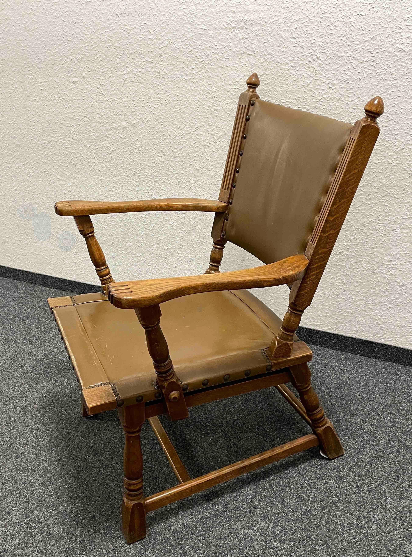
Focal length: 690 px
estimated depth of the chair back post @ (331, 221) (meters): 1.47
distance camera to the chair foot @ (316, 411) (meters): 1.74
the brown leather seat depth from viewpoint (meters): 1.61
